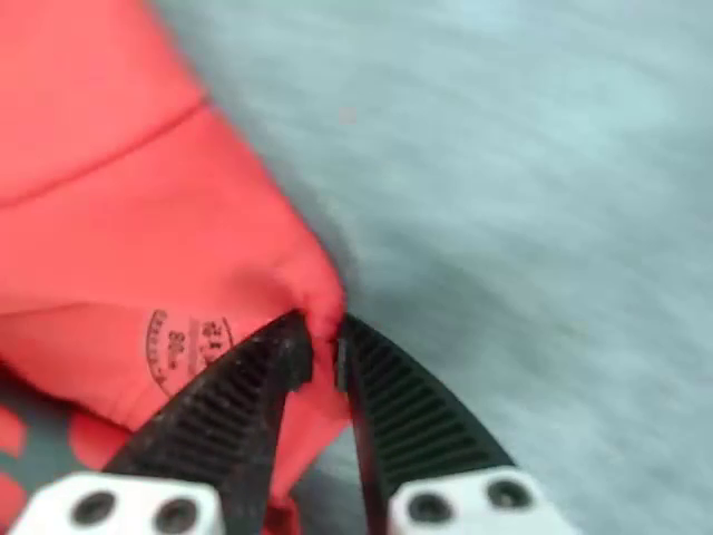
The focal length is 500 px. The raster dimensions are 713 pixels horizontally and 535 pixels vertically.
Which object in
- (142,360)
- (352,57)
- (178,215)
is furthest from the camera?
(142,360)

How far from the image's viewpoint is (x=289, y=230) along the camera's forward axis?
0.108 m

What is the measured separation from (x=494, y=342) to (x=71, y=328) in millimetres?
102

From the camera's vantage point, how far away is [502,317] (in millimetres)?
116

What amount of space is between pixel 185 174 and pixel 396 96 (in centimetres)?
4.5

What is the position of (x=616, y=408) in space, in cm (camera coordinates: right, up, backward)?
(6.8, -3.8, -13.0)

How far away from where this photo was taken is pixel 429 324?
0.119 m

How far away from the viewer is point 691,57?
0.276ft

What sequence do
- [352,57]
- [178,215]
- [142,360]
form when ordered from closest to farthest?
[352,57]
[178,215]
[142,360]

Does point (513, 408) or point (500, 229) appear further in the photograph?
point (513, 408)

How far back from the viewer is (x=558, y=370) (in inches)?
4.89

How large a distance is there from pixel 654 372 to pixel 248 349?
9.6cm

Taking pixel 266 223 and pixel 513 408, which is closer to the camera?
pixel 266 223

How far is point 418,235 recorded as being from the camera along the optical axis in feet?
0.346

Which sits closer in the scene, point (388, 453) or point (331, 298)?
point (388, 453)

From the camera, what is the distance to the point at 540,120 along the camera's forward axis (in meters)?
0.091

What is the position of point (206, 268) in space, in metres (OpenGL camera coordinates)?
(-0.032, -0.002, -0.112)

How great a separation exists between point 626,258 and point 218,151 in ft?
0.282

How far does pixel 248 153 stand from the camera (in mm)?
101

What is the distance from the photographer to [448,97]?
9.0 cm

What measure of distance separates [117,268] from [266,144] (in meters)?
0.045

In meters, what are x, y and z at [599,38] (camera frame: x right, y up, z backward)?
(0.041, 0.037, -0.084)

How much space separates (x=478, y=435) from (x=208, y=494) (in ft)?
0.151
